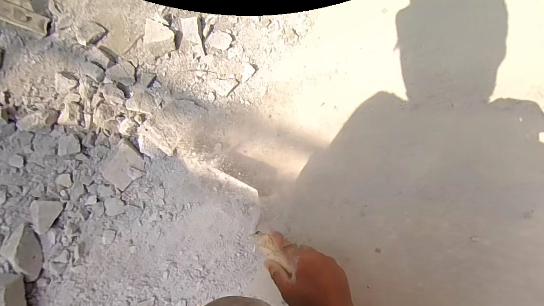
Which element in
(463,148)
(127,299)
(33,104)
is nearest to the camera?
(463,148)

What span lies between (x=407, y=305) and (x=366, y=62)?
429 mm

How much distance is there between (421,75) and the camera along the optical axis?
481 mm

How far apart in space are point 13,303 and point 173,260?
0.303 metres

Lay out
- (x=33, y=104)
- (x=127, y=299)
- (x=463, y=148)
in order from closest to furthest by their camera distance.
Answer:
(x=463, y=148) → (x=127, y=299) → (x=33, y=104)

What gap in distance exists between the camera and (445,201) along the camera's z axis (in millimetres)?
463

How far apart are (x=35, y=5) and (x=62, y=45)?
0.119 metres

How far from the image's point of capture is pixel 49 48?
58.4cm

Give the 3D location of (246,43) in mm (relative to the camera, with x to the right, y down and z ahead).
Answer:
(-50, -215, 529)

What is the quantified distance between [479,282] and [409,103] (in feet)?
1.055

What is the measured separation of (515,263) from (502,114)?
250mm

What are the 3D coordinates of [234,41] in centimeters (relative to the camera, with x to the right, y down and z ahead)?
(-7.4, -21.9, 52.9)

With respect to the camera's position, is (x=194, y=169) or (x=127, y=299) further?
(x=127, y=299)

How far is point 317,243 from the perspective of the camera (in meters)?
0.484

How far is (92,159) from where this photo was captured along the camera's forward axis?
0.549m

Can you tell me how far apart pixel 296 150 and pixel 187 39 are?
31.5 cm

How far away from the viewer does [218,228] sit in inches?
19.87

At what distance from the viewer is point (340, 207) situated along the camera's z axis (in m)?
0.487

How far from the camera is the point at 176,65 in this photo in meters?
0.546

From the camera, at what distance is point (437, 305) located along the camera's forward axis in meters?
0.452

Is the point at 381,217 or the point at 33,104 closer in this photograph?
the point at 381,217

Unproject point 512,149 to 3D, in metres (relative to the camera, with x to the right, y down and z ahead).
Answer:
(0.409, -0.006, 0.461)

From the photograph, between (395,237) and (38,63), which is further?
(38,63)
